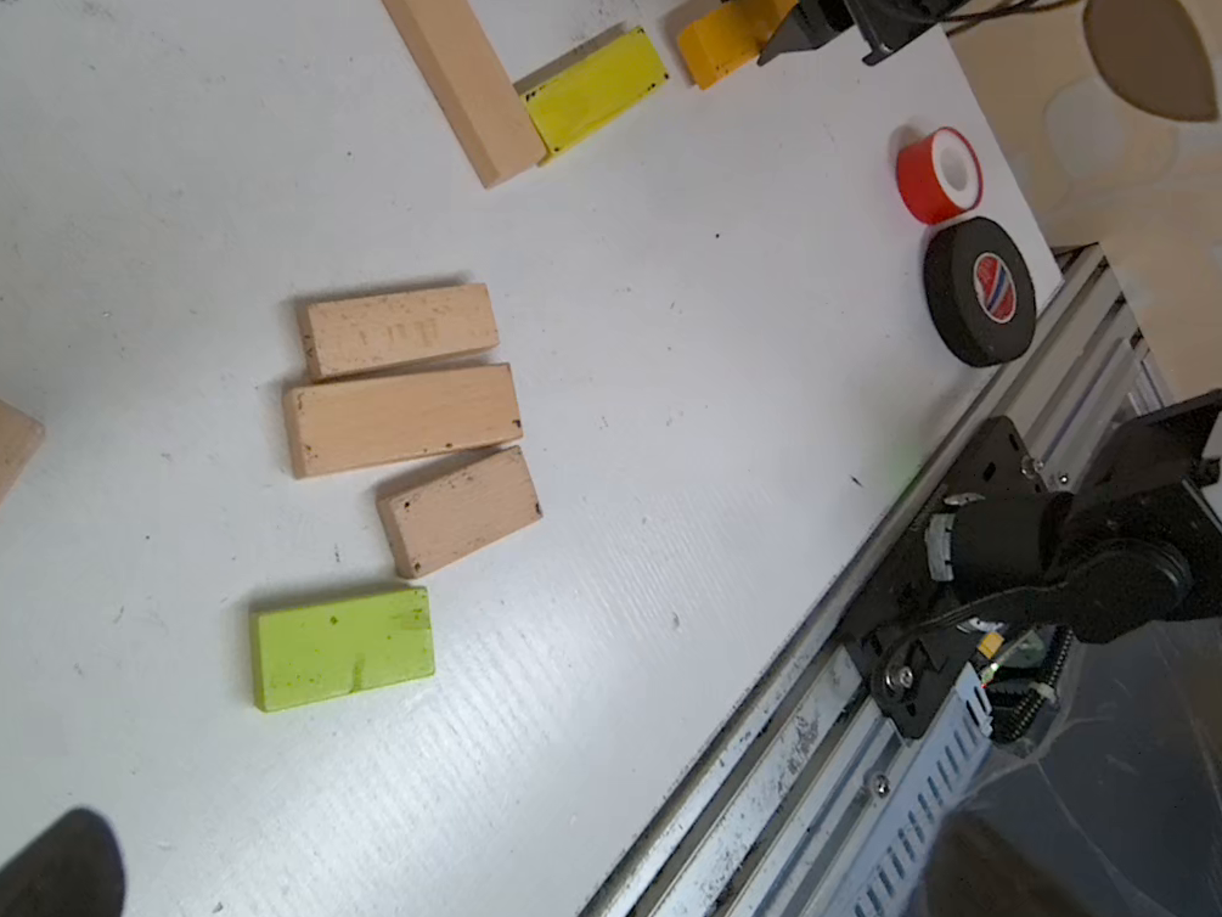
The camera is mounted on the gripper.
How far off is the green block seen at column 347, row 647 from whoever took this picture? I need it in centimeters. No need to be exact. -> 27
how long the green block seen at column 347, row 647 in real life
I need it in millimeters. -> 58
